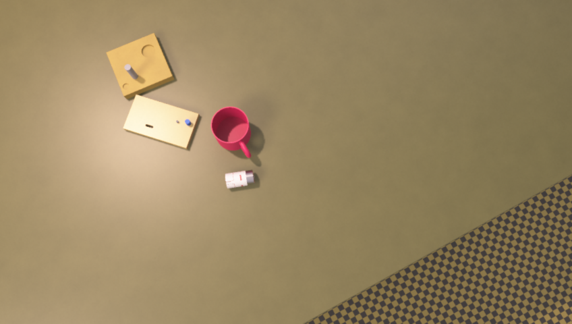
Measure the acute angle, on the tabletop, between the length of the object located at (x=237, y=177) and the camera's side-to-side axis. About 9 deg
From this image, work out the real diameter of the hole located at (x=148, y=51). About 32 mm
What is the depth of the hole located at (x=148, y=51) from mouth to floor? About 6 mm
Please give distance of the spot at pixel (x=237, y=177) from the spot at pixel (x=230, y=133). About 115 mm
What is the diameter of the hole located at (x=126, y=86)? About 15 mm
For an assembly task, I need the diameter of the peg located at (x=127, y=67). About 14 mm
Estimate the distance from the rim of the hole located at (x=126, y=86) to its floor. About 3 mm
